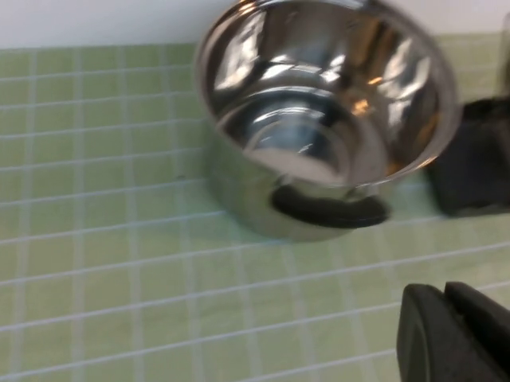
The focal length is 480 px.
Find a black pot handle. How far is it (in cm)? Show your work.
Position in the image: (369, 211)
Edges: (271, 201), (388, 216)
Size in the image = sqrt((388 - 271)^2 + (216 - 201)^2) = 118 px
Real size ≈ 8.0 cm
Distance from the camera = focal length * real size / size in the image = 480 * 8.0 / 118 = 32.5 cm
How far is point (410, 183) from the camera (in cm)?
54.6
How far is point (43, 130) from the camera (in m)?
0.53
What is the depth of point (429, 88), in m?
0.47
